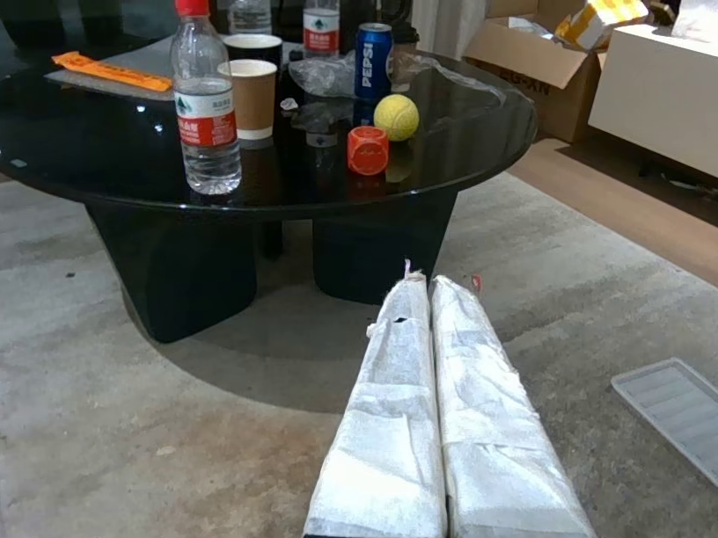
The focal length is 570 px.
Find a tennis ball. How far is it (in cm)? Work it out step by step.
Location: (394, 115)
Edge pixels: (381, 101), (413, 133)
Size in the image = √((413 − 381)² + (133 − 101)²) = 45 px
Physical size ≈ 6.5 cm
Distance = focal length × physical size ÷ size in the image = 570 × 6.5 ÷ 45 = 82.3 cm
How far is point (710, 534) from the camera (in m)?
0.85
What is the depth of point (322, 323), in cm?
119.2
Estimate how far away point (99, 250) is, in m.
1.37
